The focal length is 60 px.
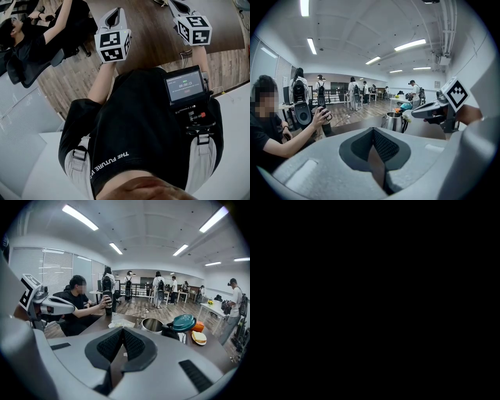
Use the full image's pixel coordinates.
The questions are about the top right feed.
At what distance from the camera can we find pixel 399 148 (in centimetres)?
5.0

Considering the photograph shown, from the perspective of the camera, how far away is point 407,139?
6.1cm

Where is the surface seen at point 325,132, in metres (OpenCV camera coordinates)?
(-0.365, 0.236, 0.324)

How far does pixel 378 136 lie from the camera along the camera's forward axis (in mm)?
91

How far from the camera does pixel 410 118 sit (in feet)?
0.652

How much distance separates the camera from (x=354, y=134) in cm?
7.9

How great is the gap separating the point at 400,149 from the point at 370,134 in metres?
0.060

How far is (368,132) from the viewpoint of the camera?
9.2cm

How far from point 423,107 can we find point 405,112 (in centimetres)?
7.3

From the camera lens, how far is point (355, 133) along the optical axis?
82mm

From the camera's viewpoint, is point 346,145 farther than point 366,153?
No

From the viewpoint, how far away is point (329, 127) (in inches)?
13.67

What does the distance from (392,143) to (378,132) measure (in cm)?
3.5

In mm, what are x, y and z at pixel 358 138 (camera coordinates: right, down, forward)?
(-23, 51, 70)

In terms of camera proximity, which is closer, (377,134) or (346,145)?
(346,145)

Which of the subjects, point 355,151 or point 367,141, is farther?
point 367,141

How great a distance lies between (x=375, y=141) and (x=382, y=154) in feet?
0.091
